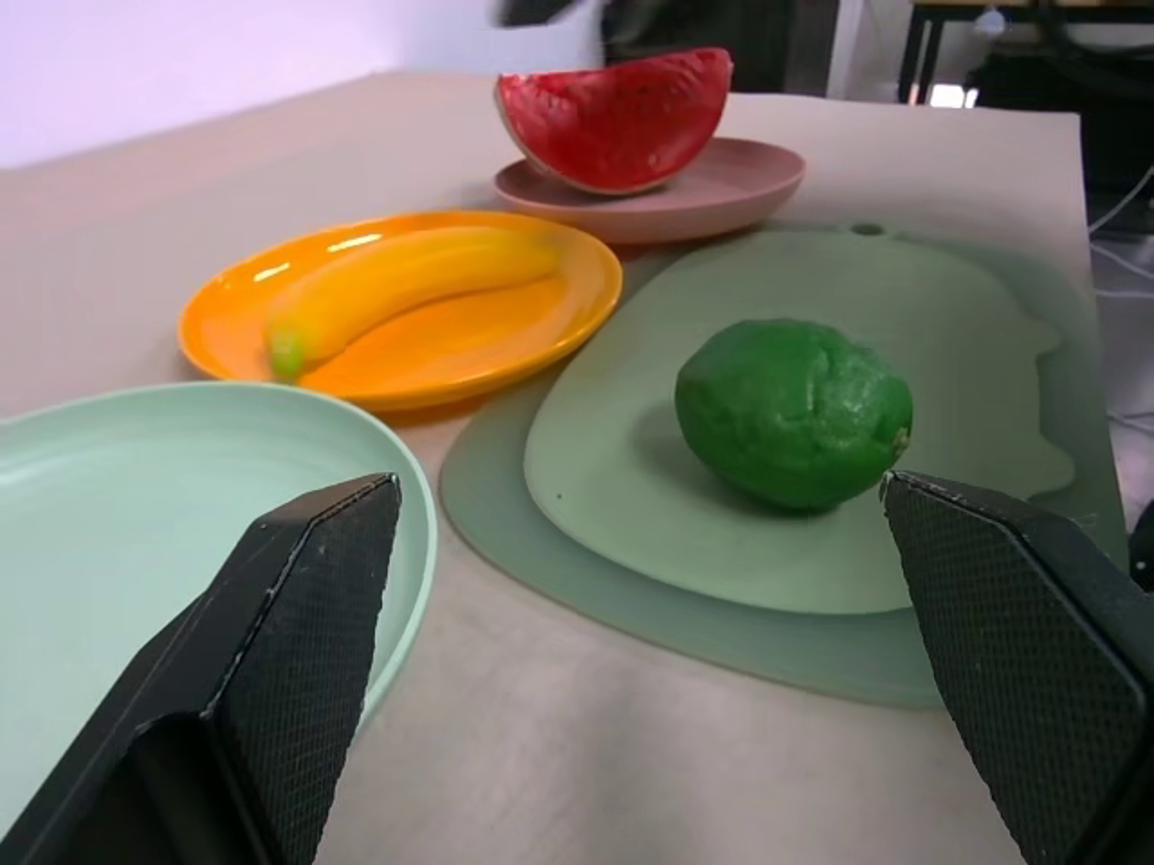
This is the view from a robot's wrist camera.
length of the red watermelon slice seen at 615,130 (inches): 5.2
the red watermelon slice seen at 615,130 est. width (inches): 3.1
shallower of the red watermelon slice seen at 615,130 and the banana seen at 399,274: banana
